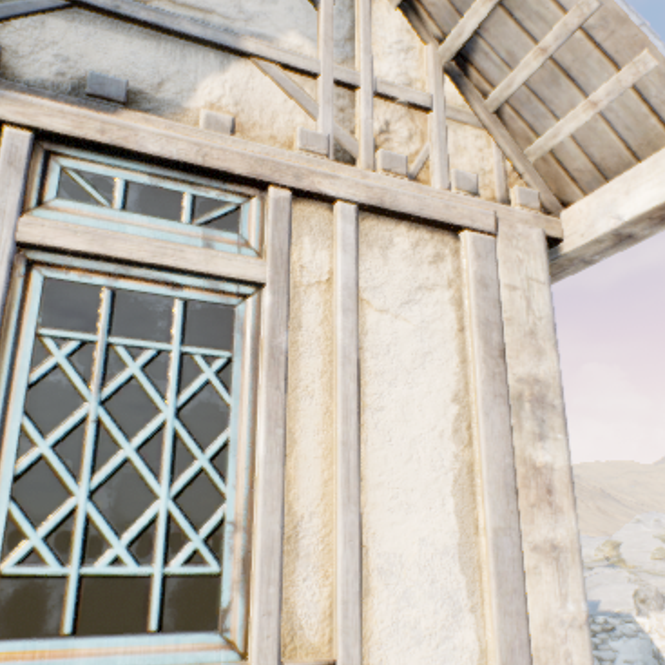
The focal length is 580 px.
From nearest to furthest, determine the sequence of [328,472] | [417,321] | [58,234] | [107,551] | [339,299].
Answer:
[107,551] < [58,234] < [328,472] < [339,299] < [417,321]

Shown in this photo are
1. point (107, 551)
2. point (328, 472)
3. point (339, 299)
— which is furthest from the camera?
point (339, 299)

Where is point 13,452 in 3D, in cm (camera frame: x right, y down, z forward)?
(-102, 38, 176)

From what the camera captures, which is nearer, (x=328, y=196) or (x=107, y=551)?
(x=107, y=551)

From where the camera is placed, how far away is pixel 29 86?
2206mm

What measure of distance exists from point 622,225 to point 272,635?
242cm

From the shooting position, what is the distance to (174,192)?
7.43 ft

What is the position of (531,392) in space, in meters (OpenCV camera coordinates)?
(0.91, 0.28, 2.73)

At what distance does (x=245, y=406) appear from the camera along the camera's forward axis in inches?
83.9

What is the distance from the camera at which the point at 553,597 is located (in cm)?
246

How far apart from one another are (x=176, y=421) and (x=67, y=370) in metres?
0.41

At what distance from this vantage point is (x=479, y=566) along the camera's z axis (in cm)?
235

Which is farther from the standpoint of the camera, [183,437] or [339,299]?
[339,299]

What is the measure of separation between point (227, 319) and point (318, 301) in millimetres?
400

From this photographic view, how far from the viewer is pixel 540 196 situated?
129 inches

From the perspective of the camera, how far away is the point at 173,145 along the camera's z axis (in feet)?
7.43

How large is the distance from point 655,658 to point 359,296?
20.8 metres

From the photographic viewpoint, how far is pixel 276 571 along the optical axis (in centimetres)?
196

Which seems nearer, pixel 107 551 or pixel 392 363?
pixel 107 551

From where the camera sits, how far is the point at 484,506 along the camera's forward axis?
2.41 metres

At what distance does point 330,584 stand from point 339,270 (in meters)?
1.22

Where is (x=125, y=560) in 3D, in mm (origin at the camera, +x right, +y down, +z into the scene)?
(-672, 742, 1809)

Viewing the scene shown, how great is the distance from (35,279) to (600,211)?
263 centimetres
